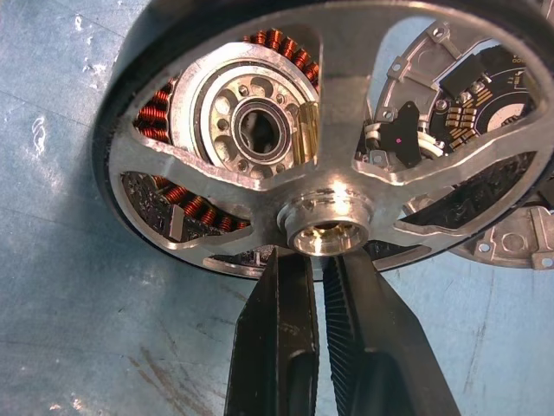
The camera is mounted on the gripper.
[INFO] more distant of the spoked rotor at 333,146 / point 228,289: Point 228,289
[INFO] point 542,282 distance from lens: 292 millimeters
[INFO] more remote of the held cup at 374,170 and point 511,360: Held cup not found
